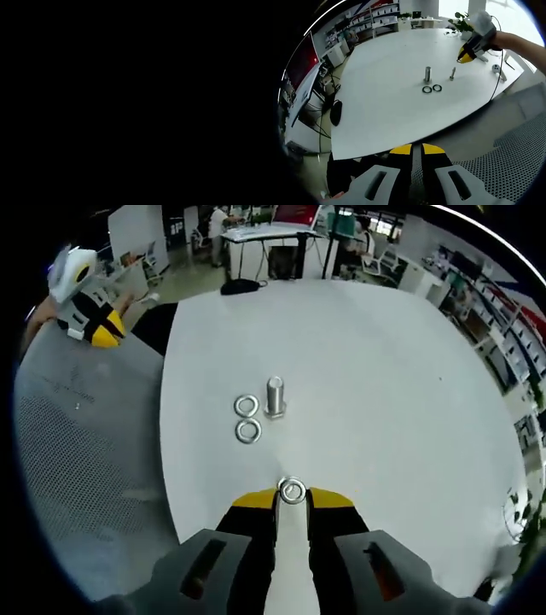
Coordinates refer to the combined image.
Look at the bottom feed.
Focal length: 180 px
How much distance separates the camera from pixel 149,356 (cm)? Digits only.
26.2
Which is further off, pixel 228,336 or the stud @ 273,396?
pixel 228,336
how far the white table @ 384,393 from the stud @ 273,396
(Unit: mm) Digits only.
201
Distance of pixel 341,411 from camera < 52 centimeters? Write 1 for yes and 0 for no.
1
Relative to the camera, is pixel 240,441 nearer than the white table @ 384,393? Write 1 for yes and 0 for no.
1
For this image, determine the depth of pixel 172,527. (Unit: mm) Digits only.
176
